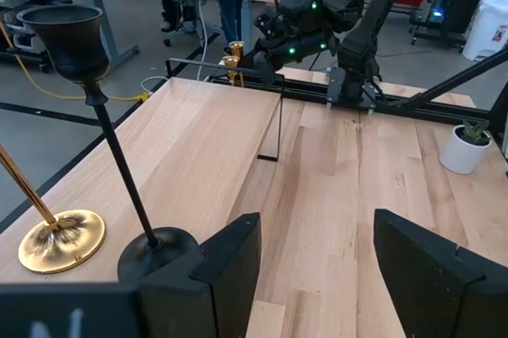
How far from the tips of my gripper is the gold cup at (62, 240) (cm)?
around 27.0 cm
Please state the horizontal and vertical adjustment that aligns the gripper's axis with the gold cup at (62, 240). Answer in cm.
21.5 cm left; 9.4 cm down
